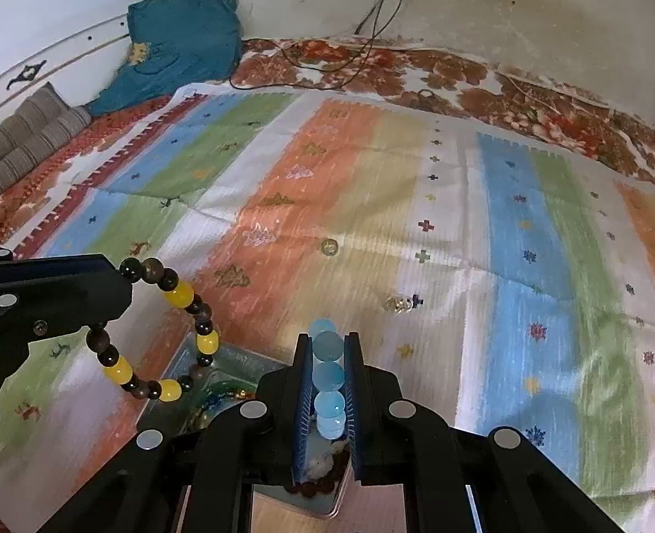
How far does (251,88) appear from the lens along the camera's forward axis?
2.282 feet

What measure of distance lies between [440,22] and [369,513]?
1.01 meters

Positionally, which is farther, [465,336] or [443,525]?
[465,336]

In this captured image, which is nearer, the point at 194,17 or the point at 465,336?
the point at 465,336

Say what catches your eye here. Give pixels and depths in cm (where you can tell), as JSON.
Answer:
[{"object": "shiny metal tray", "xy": [236, 362], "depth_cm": 23.8}, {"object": "pale blue bead bracelet", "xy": [327, 379]}]

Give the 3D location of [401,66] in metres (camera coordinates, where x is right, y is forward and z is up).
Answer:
(0.186, 0.738, 0.511)

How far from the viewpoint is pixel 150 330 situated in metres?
0.29

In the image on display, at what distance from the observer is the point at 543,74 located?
67.2cm

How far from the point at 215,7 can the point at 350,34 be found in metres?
0.44

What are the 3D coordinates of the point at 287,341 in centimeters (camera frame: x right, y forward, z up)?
(-3.5, 29.4, -6.6)

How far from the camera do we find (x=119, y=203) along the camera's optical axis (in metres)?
0.42

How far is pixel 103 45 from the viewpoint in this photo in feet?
2.36

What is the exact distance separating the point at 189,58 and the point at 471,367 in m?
0.91

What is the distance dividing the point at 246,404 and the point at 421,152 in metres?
0.50

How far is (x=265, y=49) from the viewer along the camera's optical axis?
2.656 feet

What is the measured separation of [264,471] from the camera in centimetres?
6.4

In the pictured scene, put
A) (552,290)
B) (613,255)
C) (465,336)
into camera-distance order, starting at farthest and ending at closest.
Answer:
(613,255)
(552,290)
(465,336)

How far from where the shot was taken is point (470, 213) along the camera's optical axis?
0.40 metres
